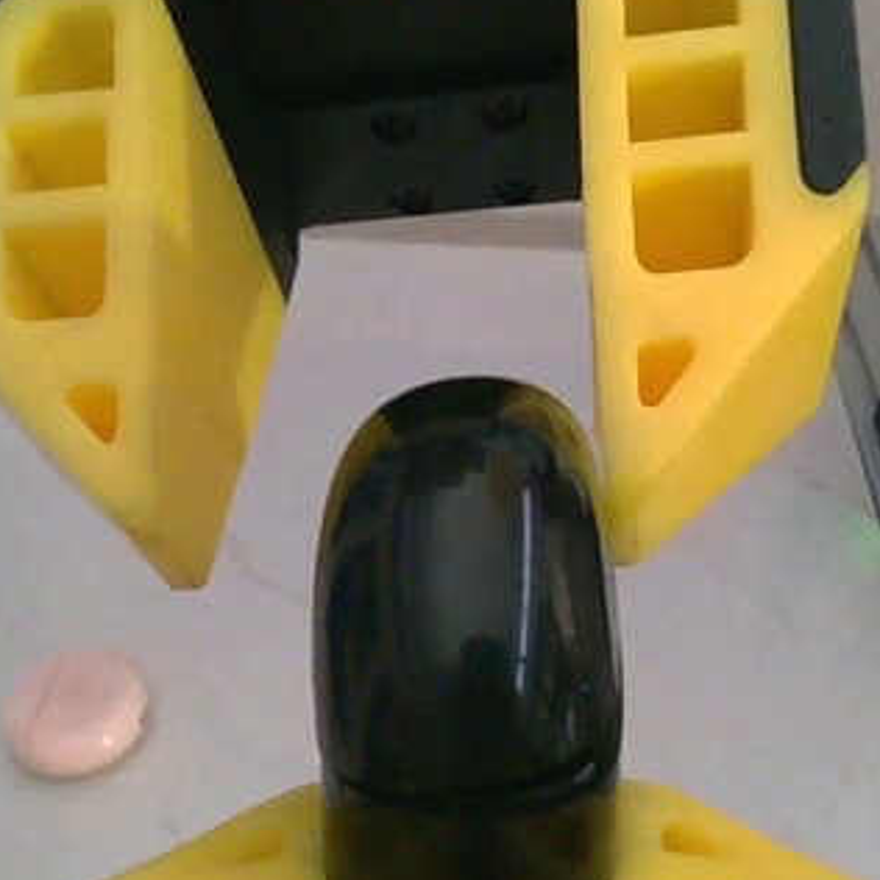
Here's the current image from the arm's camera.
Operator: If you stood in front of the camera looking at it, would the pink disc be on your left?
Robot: no
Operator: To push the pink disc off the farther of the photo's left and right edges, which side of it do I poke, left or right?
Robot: left
